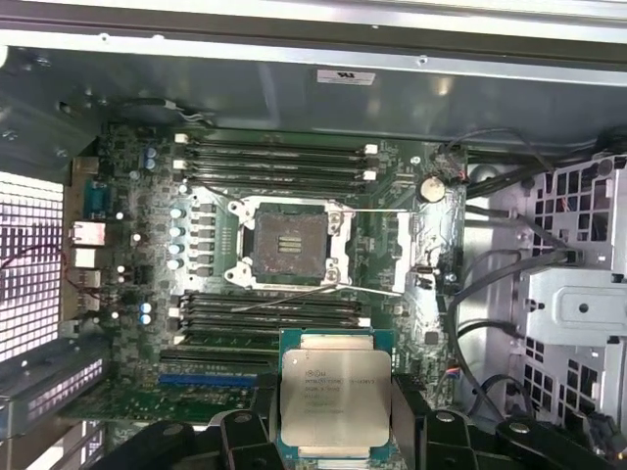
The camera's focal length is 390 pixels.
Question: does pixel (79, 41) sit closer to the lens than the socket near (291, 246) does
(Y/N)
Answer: Y.

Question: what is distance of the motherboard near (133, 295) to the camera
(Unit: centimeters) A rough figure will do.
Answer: Roughly 32 cm from the viewpoint.

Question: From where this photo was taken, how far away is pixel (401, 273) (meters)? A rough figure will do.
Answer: That's 0.32 m.

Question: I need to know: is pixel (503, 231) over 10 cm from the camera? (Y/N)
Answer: Y.

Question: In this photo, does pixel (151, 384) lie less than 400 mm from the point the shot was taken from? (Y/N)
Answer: Y.

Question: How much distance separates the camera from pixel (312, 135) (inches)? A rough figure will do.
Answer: It's about 13 in away.

